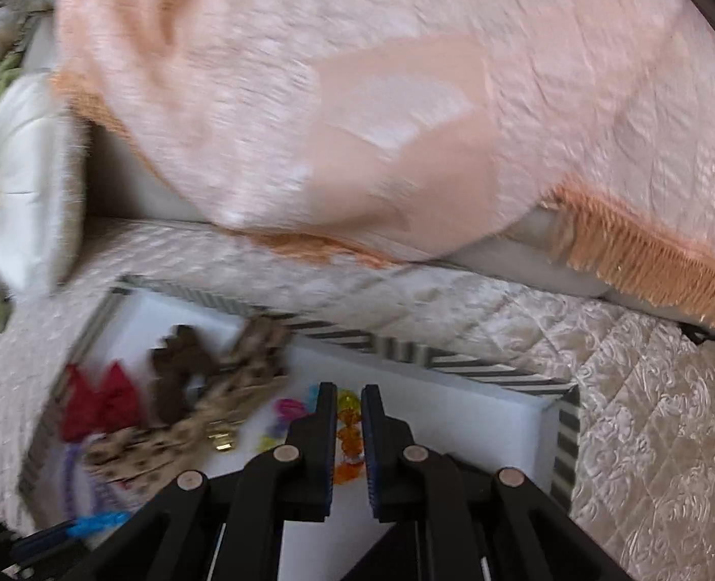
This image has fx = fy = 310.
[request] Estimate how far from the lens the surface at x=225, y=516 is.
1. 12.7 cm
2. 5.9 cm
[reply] 2
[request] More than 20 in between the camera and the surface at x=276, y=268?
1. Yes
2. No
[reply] 2
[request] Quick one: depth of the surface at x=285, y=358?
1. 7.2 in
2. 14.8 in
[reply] 1
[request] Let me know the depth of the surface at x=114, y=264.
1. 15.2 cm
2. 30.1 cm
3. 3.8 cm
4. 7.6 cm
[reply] 2
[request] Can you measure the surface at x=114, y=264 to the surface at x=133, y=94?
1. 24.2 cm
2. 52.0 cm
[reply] 1
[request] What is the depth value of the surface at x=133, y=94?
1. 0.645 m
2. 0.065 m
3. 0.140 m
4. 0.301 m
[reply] 3
